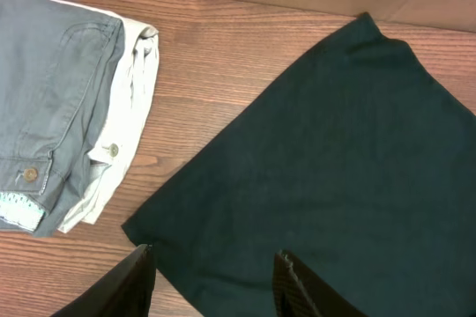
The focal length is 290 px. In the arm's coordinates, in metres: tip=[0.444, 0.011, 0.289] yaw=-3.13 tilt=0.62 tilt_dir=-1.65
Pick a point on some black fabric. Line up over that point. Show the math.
Black fabric: at (345, 175)
Spot straight below the gripper: (201, 219)
Gap right in the image ≈ 0.201 m
Gap up in the image ≈ 0.062 m
Image right, in the arm's axes = (cos(yaw), sin(yaw)) = (cos(-3.13), sin(-3.13)) = (-1.000, -0.012)
Image up, in the arm's axes = (-sin(yaw), cos(yaw)) = (0.012, -1.000)
Move = gap right × image right + gap up × image up = 0.201 × (-1.000, -0.012) + 0.062 × (0.012, -1.000) = (-0.200, -0.064) m
Goal = tip + move = (0.444, 0.011) + (-0.200, -0.064) = (0.244, -0.053) m
Length of the move = √((-0.200)² + (-0.064)²) = 0.210 m
Lined up to begin with (within 0.02 m)? 0.210 ≥ 0.02, so no
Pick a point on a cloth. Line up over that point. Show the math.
Cloth: at (65, 52)
Spot straight below the gripper: (201, 219)
Gap right in the image ≈ -0.151 m
Gap up in the image ≈ 0.180 m
Image right, in the arm's axes = (cos(yaw), sin(yaw)) = (cos(-3.13), sin(-3.13)) = (-1.000, -0.012)
Image up, in the arm's axes = (-sin(yaw), cos(yaw)) = (0.012, -1.000)
Move = gap right × image right + gap up × image up = -0.151 × (-1.000, -0.012) + 0.180 × (0.012, -1.000) = (0.153, -0.178) m
Goal = tip + move = (0.444, 0.011) + (0.153, -0.178) = (0.597, -0.167) m
Length of the move = √(0.153² + (-0.178)²) = 0.235 m
Lined up to begin with (within 0.02 m)? 0.235 ≥ 0.02, so no
